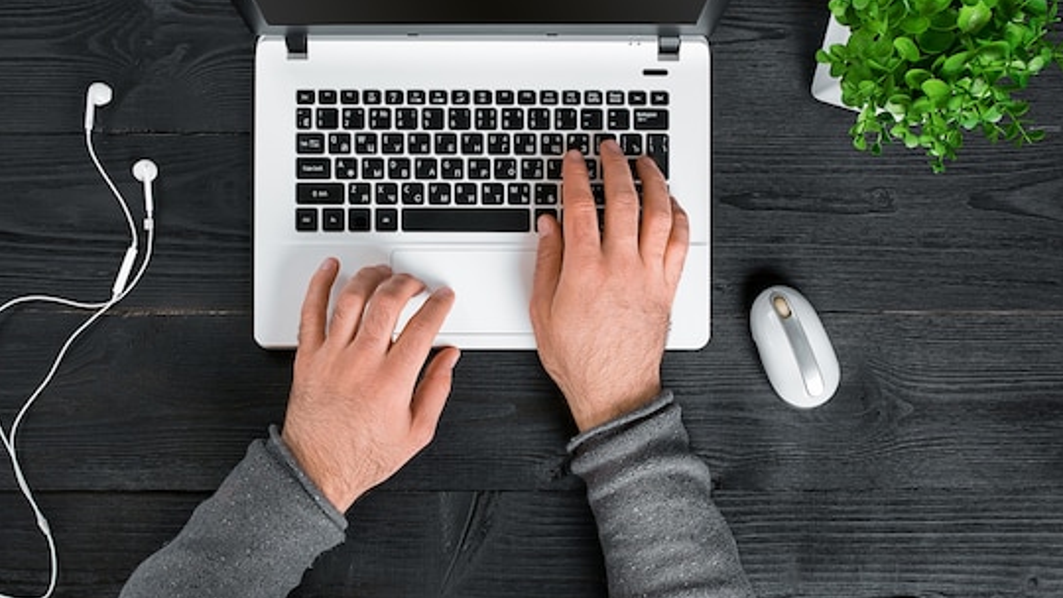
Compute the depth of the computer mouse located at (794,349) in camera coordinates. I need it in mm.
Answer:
1120 millimetres or so.
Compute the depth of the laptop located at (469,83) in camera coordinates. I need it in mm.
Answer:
1154 millimetres or so.
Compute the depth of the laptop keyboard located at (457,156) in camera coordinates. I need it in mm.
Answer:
1153 millimetres or so.
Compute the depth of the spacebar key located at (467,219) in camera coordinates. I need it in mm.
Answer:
1152 millimetres or so.
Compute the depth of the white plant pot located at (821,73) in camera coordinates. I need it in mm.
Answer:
1156 millimetres or so.
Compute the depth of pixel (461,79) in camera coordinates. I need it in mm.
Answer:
1154 millimetres or so.
